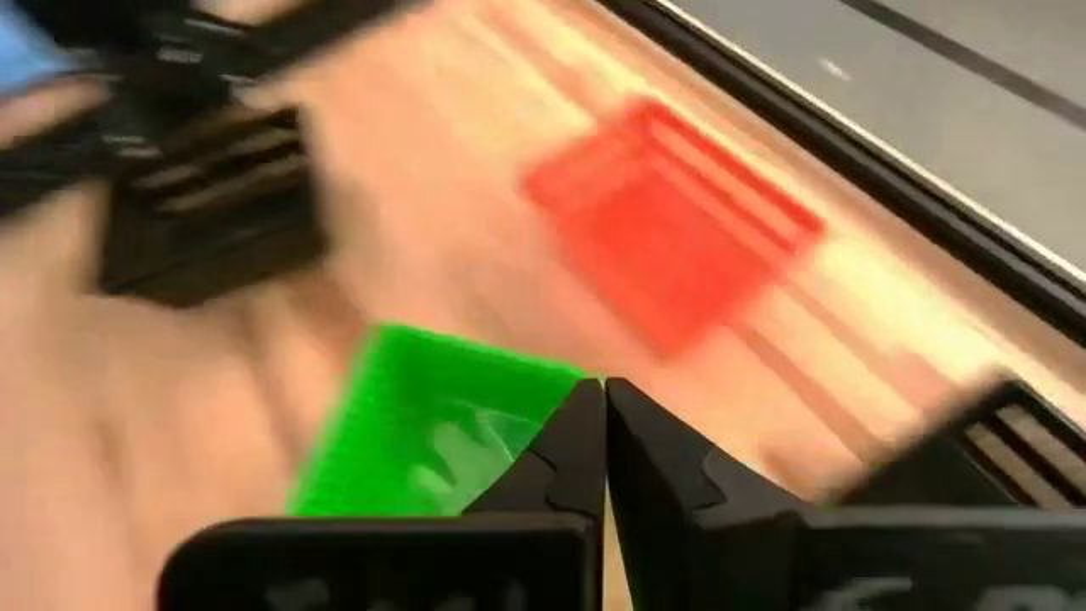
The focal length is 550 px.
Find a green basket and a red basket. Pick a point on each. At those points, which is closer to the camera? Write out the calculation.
Green basket: pixel (450, 401), depth ~ 32.8 cm
Red basket: pixel (684, 231), depth ~ 37.6 cm
Depths: 32.8 < 37.6
Answer: green basket
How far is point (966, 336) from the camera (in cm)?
32.0
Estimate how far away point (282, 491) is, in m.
0.33
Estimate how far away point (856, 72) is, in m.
1.60
